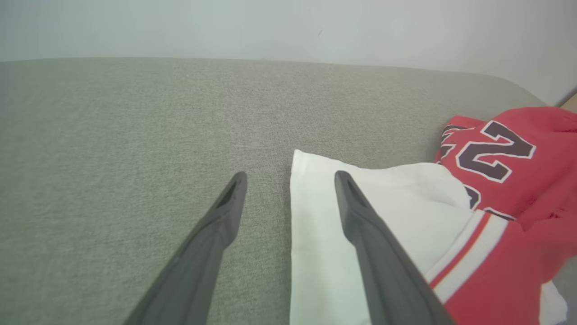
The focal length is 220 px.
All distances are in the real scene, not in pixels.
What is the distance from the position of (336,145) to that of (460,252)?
0.412ft

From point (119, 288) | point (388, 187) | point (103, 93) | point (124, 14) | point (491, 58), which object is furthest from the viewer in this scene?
point (491, 58)

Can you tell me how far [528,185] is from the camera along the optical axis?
0.165 m

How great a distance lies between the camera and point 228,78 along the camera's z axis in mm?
269

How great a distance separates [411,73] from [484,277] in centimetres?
37.3

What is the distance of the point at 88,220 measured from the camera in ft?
0.445

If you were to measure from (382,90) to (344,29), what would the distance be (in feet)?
0.855

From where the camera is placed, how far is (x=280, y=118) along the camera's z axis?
225 millimetres

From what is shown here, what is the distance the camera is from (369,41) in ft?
1.671

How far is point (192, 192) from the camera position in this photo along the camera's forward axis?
159mm

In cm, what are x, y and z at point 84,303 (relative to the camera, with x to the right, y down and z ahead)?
(-11.1, 7.1, 11.2)

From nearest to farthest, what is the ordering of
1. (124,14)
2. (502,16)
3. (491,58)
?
(124,14), (502,16), (491,58)

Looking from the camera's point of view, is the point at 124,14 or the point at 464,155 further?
the point at 124,14

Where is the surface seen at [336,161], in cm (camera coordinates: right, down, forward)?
(3.8, -0.9, 18.0)

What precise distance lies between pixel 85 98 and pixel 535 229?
0.383 metres

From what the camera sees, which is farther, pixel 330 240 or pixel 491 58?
pixel 491 58

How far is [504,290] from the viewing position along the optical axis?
117 mm

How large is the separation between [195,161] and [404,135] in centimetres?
21.5

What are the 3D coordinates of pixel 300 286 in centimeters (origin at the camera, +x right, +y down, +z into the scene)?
(0.6, 6.6, 12.6)

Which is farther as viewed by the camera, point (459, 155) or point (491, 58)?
point (491, 58)

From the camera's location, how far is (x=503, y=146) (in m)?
0.186

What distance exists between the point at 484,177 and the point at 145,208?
0.251 meters

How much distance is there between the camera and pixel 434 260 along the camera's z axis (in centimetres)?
12.4
